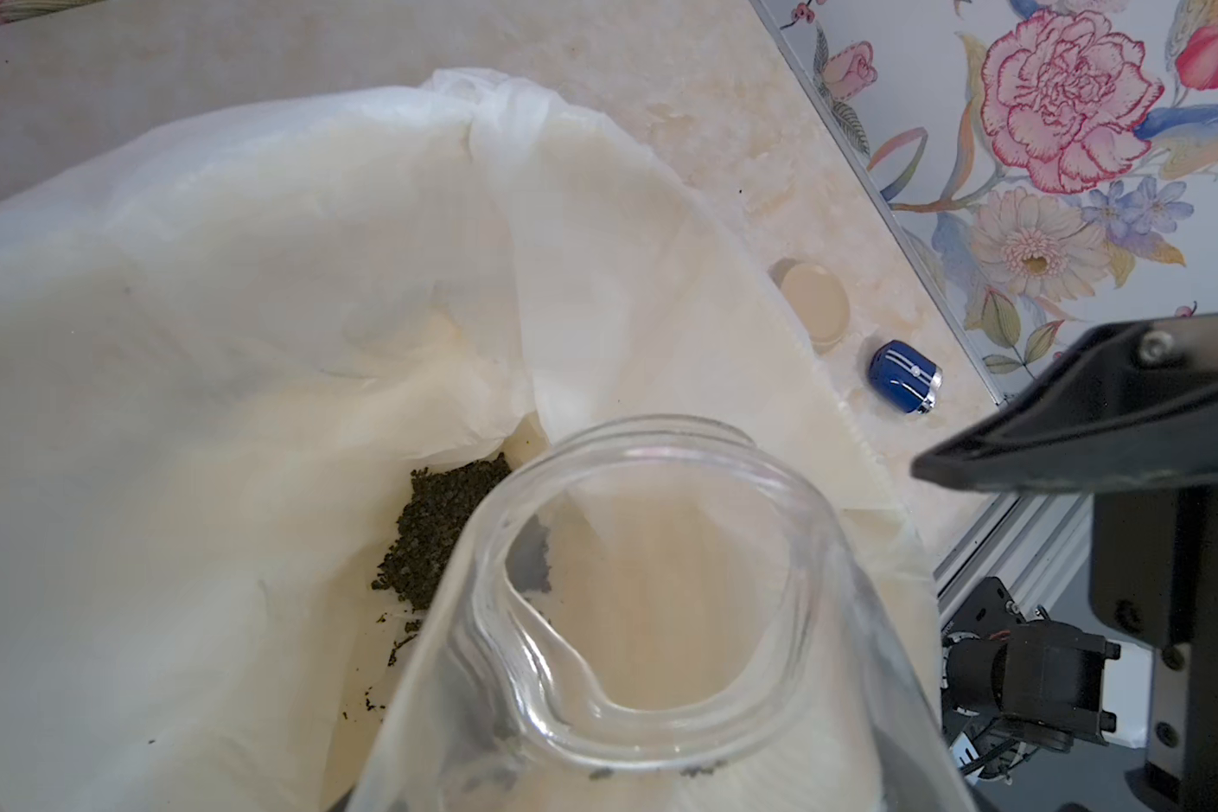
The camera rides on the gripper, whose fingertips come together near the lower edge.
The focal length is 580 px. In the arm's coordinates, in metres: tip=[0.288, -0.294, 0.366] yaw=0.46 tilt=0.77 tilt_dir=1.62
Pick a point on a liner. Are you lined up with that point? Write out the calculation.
Liner: pixel (158, 330)
Spot straight below the gripper: (489, 661)
Error right in the image ≈ -0.113 m
Error up in the image ≈ 0.099 m
Image right, in the arm's axes = (cos(yaw), sin(yaw)) = (cos(0.46), sin(0.46)) = (0.896, 0.444)
Image up, in the arm's axes = (-sin(yaw), cos(yaw)) = (-0.444, 0.896)
Move = error right × image right + error up × image up = -0.113 × (0.896, 0.444) + 0.099 × (-0.444, 0.896) = (-0.145, 0.039) m
Target = tip + move = (0.288, -0.294) + (-0.145, 0.039) = (0.143, -0.255) m
Length of the move = √((-0.145)² + 0.039²) = 0.150 m
Lined up (within 0.02 m)? 0.150 ≥ 0.02, so no
